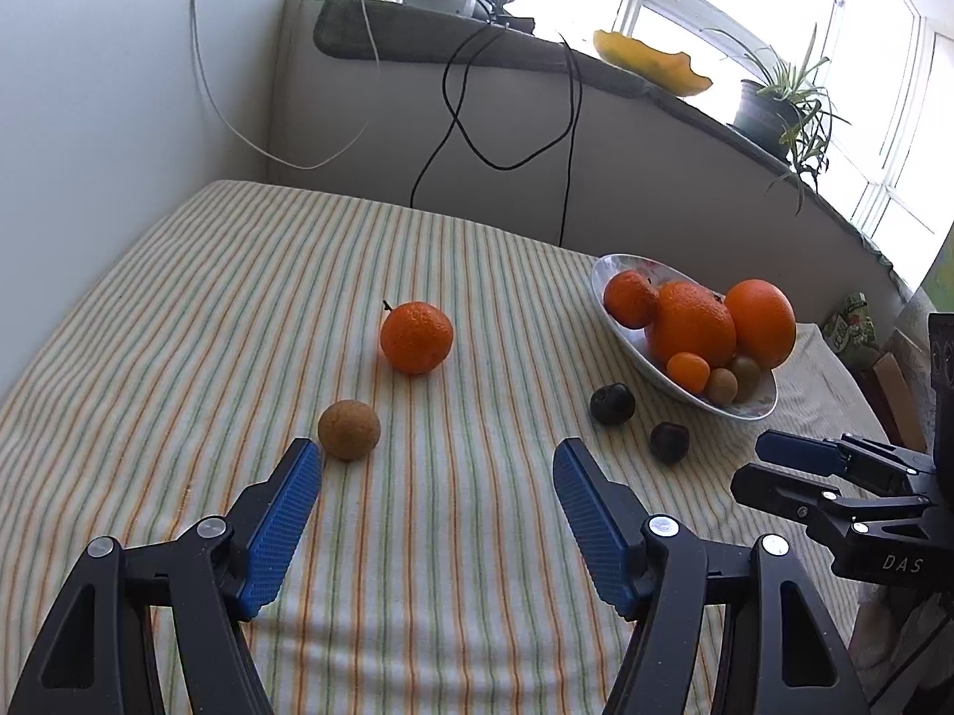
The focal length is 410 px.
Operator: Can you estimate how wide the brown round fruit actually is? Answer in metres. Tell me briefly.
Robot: I'd put it at 0.026m.
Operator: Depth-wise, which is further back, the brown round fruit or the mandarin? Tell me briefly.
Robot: The mandarin is further.
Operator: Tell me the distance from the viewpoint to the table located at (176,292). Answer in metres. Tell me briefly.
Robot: I'd say 0.214m.
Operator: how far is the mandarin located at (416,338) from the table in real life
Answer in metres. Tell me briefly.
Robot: About 0.151m, straight-line.
